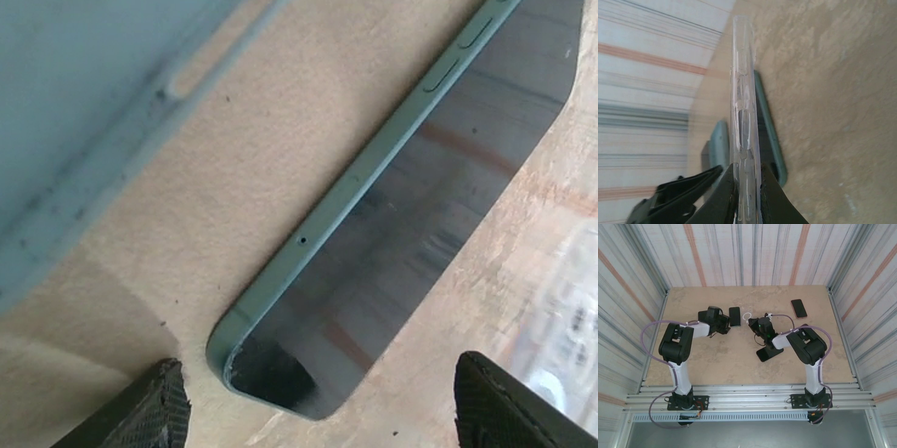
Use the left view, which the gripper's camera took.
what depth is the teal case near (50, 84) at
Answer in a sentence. Its depth is about 2.1 in.
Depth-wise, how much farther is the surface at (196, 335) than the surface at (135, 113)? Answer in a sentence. Depth difference is 1.3 in.
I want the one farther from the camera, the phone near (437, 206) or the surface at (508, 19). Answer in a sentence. The phone near (437, 206) lies farther out.
